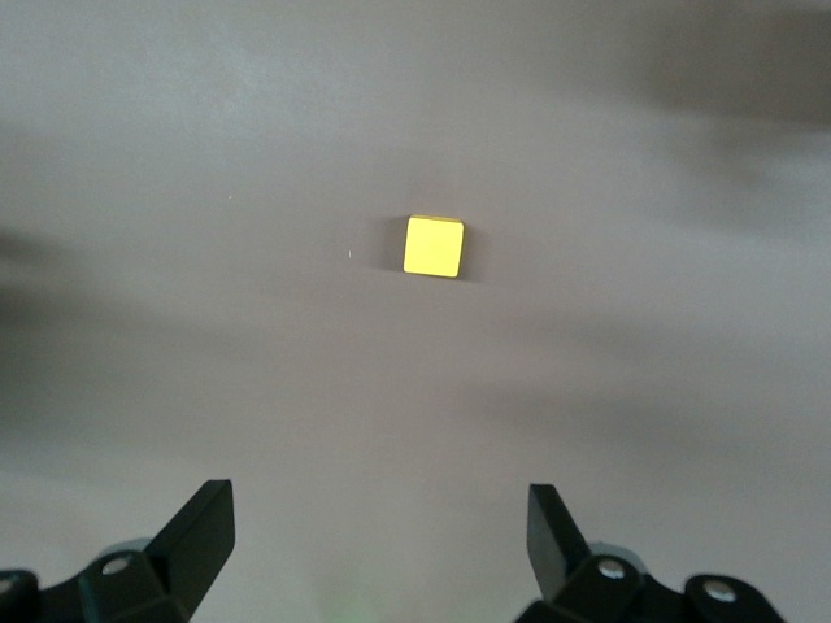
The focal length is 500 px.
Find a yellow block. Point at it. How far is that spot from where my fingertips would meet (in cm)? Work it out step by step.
Where the fingertips would meet: at (385, 496), depth ≈ 16.4 cm
Yellow block: at (434, 236), depth ≈ 45.5 cm
Forward = object depth - fingertip depth = 45.5 - 16.4 = 29.1 cm
Right of the fingertips ≈ 2.5 cm
Down from the fingertips ≈ -12.9 cm
Distance = √(forward² + right² + down²) = √(29.1² + 2.5² + (-12.9)²) = 31.9 cm
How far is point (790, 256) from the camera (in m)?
0.49
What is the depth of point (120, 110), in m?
0.48
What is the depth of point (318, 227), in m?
0.51
